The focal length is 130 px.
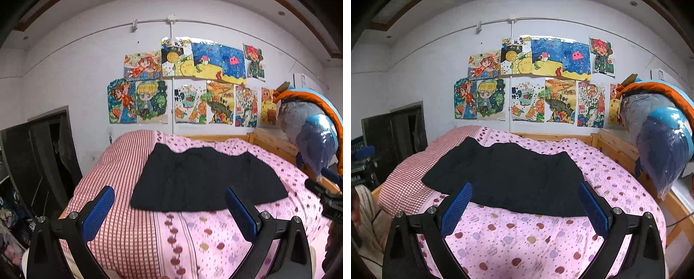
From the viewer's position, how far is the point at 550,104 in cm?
100.3

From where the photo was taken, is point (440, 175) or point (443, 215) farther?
point (440, 175)

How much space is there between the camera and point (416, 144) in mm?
1271

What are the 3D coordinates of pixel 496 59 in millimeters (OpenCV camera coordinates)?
(-220, -707, 923)

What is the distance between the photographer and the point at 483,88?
3.326ft

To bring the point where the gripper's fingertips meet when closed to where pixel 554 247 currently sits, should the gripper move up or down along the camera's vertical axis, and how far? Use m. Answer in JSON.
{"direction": "down", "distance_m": 0.182}

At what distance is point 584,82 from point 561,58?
26.7 cm

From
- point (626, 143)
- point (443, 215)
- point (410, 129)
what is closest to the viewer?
point (443, 215)

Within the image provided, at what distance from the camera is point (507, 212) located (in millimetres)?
321

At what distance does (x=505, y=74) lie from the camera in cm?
95.5

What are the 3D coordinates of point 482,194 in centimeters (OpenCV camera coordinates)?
(-11.1, 13.3, 32.8)

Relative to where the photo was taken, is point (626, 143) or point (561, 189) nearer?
point (561, 189)

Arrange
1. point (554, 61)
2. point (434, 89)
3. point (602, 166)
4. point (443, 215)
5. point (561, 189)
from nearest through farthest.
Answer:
point (443, 215)
point (561, 189)
point (602, 166)
point (554, 61)
point (434, 89)

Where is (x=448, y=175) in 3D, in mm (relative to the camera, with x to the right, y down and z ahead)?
(-232, 92, 359)

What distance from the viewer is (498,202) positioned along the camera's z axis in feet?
1.063

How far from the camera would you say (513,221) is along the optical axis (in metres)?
0.289

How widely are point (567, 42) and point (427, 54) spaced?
4.761 feet

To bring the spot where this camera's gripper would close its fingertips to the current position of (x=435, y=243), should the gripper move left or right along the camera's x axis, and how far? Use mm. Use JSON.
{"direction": "left", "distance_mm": 44}

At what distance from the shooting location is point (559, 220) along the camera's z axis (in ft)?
0.954

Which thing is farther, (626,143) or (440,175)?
(626,143)

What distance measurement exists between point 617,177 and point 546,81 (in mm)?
841

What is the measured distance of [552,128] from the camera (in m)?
1.058

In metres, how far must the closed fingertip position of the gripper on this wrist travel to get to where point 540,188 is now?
0.244

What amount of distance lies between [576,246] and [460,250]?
0.251m

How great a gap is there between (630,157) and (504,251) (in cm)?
72.1

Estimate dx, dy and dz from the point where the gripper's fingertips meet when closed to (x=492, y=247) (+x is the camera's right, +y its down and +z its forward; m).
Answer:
(-0.066, 0.176, 0.084)

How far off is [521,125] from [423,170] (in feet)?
2.682
